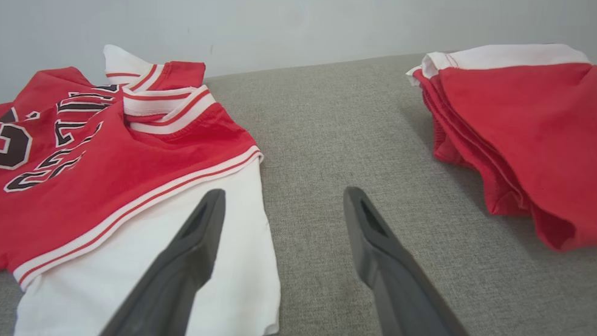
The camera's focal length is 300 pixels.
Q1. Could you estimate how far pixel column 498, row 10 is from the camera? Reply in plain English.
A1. Pixel column 498, row 10 sits 53.2 centimeters from the camera.

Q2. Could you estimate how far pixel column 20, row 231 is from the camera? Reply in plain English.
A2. Pixel column 20, row 231 sits 18.1 centimeters from the camera.

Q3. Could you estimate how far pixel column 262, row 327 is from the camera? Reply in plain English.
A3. Pixel column 262, row 327 sits 13.5 centimeters from the camera.

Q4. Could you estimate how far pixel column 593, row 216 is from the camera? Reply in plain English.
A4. Pixel column 593, row 216 sits 14.0 centimeters from the camera.

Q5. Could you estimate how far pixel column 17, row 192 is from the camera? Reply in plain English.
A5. Pixel column 17, row 192 sits 21.5 centimeters from the camera.

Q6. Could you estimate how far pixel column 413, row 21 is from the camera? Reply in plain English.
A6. Pixel column 413, row 21 sits 54.0 centimeters from the camera.

